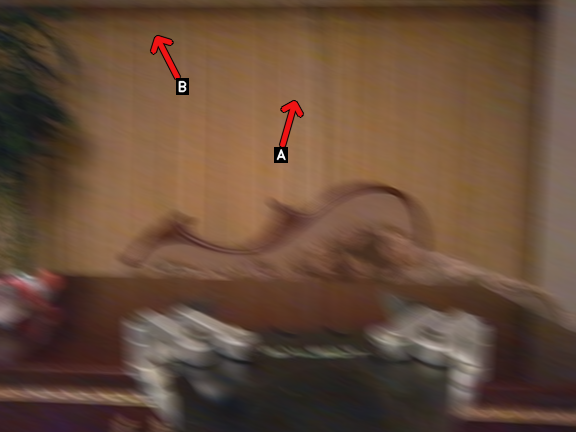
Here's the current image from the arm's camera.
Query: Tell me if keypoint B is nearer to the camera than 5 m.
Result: Yes
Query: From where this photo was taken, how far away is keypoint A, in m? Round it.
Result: 2.5
